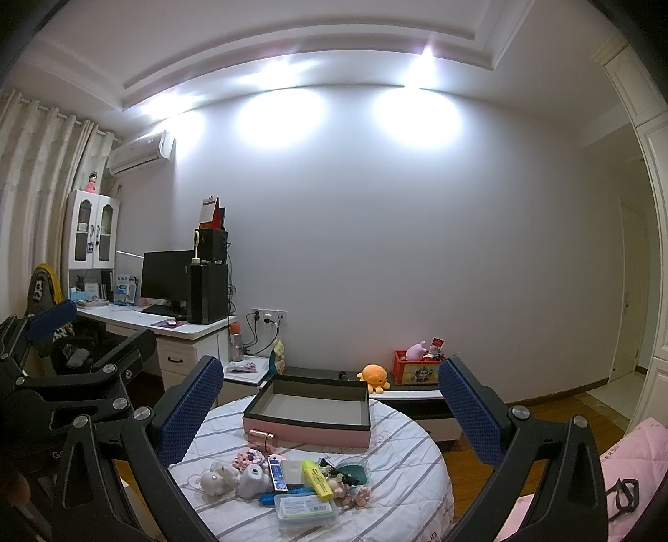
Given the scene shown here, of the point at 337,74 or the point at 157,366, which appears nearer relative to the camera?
the point at 337,74

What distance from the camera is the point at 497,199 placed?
150.1 cm

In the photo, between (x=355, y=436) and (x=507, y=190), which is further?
(x=507, y=190)

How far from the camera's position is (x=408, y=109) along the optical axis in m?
1.52

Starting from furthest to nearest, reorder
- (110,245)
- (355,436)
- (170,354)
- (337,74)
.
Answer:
(110,245), (337,74), (170,354), (355,436)

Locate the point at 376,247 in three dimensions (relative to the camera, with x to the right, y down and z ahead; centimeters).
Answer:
(30.3, -24.7, 160.2)

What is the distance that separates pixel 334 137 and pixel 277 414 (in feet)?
5.59

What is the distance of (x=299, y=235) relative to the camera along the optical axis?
1.64 m

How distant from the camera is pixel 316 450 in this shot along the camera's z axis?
45.4cm

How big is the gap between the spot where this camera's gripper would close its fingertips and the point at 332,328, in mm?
1543

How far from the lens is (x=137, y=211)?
178.9cm

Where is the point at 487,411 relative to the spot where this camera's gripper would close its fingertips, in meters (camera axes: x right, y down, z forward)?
(0.055, 0.008, -0.059)

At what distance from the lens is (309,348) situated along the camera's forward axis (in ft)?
5.50

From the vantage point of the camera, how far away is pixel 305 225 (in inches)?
64.43

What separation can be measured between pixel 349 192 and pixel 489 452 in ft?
5.51

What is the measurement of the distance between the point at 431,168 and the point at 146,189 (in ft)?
7.70

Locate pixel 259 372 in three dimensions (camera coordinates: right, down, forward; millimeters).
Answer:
(-419, 520, 1458)

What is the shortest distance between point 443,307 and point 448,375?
1.64 meters

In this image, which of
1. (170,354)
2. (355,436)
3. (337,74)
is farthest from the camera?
(337,74)

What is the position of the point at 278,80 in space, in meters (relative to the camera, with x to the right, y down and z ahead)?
(-0.390, -1.595, 1.500)

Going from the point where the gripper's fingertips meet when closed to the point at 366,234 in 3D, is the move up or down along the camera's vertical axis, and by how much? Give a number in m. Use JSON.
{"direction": "up", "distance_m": 0.366}

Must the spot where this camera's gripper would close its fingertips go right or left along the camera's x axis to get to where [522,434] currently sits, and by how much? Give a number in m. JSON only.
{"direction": "right", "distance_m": 0.060}

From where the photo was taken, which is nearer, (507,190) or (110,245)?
(507,190)

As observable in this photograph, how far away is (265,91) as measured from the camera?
63.78 inches

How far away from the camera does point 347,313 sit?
1640 mm

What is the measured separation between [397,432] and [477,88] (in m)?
2.28

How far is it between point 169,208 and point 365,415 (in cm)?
205.0
